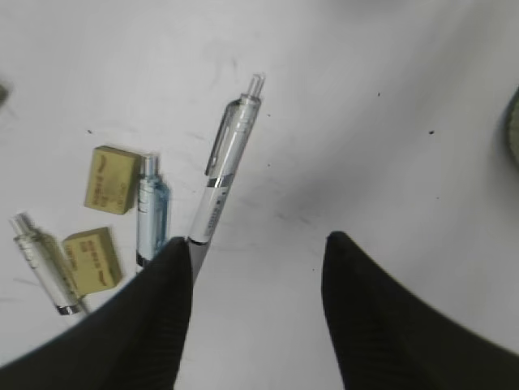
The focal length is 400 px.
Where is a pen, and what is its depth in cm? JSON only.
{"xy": [240, 114], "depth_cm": 20.5}
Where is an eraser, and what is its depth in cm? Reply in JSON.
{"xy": [116, 166], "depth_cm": 20.2}
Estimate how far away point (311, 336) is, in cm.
23.5
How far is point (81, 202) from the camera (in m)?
0.217
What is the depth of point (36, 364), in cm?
6.1
